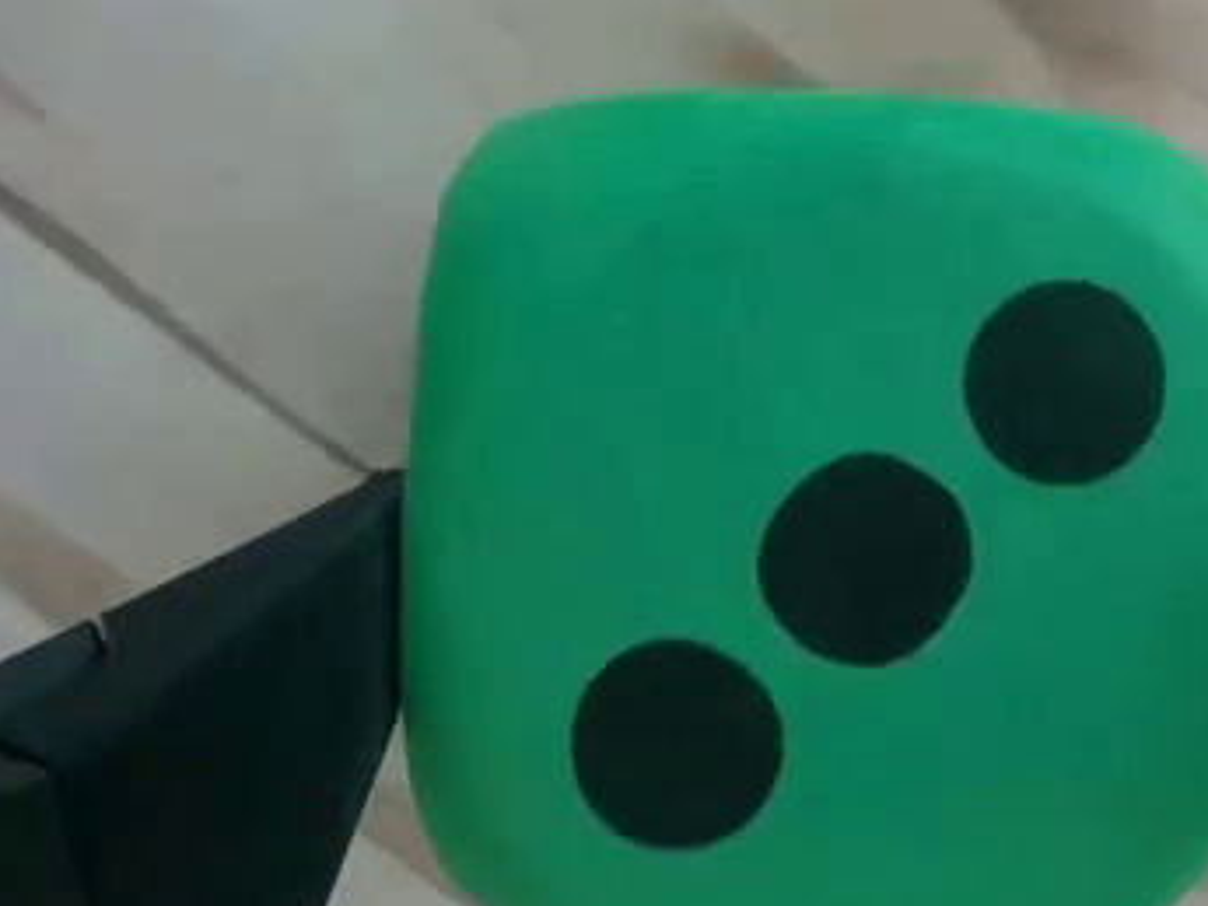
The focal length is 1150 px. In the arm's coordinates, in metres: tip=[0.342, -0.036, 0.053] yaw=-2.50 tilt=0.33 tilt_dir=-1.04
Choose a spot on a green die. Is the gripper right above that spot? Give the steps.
Green die: pixel (856, 463)
Going straight down, the gripper lands at: (880, 532)
Offset right in the image ≈ -0.003 m
Offset up in the image ≈ 0.009 m
Image right, in the arm's axes = (cos(yaw), sin(yaw)) = (cos(-2.50), sin(-2.50)) = (-0.801, -0.598)
Image up, in the arm's axes = (-sin(yaw), cos(yaw)) = (0.598, -0.801)
Move = offset right * image right + offset up * image up = -0.003 * (-0.801, -0.598) + 0.009 * (0.598, -0.801) = (0.008, -0.005) m
New position = tip + move = (0.342, -0.036) + (0.008, -0.005) = (0.350, -0.041) m
Distance to move = sqrt(0.008^2 + (-0.005)^2) = 0.009 m
Lined up (within 0.02 m)? 0.009 < 0.02, so yes
